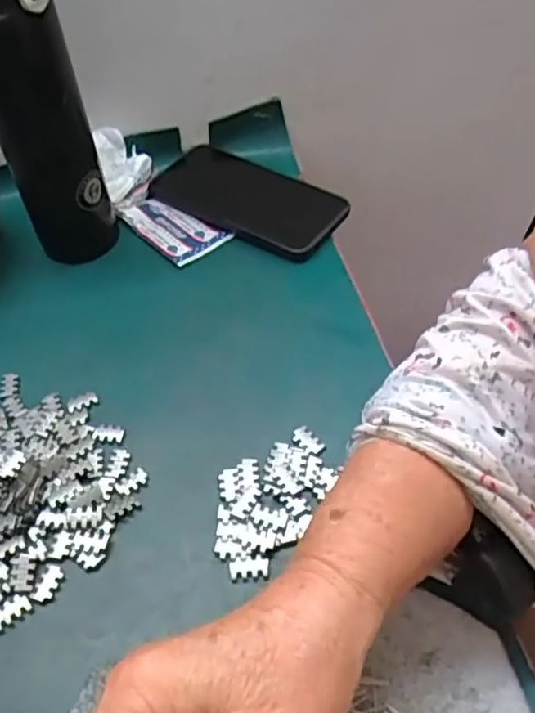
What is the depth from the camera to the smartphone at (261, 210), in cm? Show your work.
Edge pixels: (167, 167), (331, 234)
Real size across the view ≈ 14.8 cm
Size in pixels = √((331 − 167)² + (234 − 167)²) = 177 px
Focal length ≈ 640 px
Distance from the camera = focal length × real size / size in pixels = 640 × 14.8 / 177 = 53.5 cm
